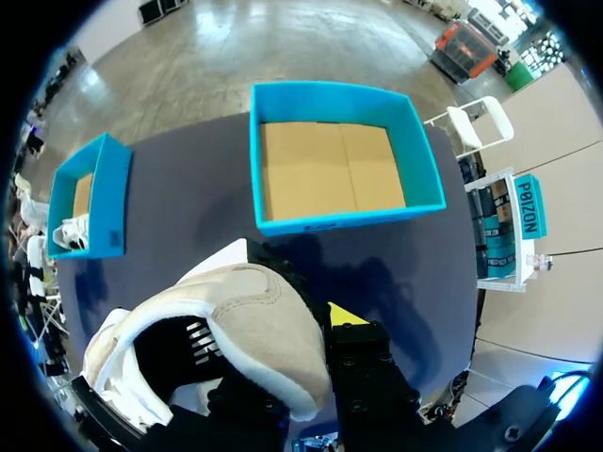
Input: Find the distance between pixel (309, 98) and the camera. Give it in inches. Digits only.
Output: 15
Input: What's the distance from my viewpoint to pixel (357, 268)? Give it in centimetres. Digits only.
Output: 45
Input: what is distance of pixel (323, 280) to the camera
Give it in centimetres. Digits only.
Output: 43
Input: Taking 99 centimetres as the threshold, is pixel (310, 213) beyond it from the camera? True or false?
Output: false
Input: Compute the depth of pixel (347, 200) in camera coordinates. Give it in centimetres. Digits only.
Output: 45
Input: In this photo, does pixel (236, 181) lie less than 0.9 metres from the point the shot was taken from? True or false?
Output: true
